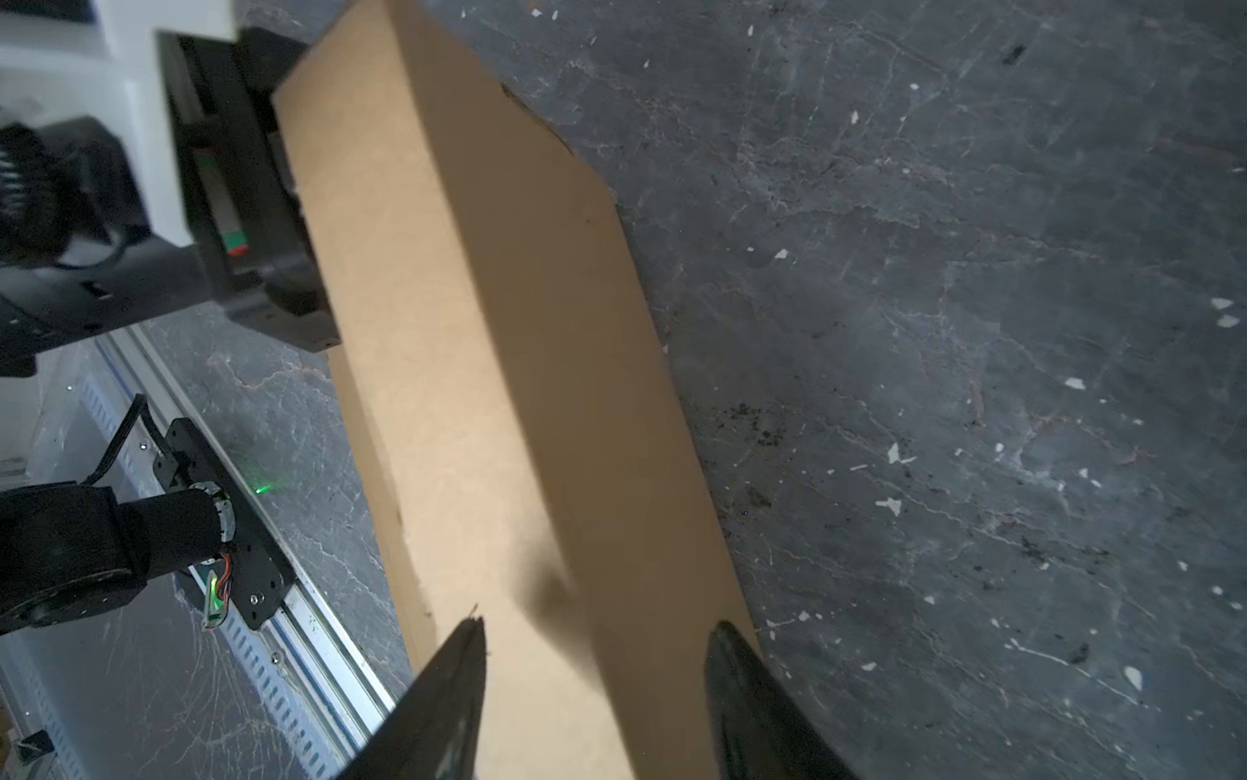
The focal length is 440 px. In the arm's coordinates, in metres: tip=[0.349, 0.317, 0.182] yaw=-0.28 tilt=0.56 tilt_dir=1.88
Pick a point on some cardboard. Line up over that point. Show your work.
Cardboard: pixel (534, 483)
Spot straight below the gripper: (661, 547)
Gap right in the picture ≈ -0.021 m
Gap up in the picture ≈ 0.029 m
Picture right, in the arm's axes = (cos(yaw), sin(yaw)) = (cos(-0.28), sin(-0.28)) = (0.961, -0.276)
Picture up, in the arm's axes = (-sin(yaw), cos(yaw)) = (0.276, 0.961)
Move = gap right × picture right + gap up × picture up = -0.021 × (0.961, -0.276) + 0.029 × (0.276, 0.961) = (-0.012, 0.034) m
New position = tip + move = (0.349, 0.317) + (-0.012, 0.034) = (0.337, 0.351) m
Length of the move = √((-0.012)² + 0.034²) = 0.036 m
Lined up to begin with (within 0.02 m)? 0.036 ≥ 0.02, so no
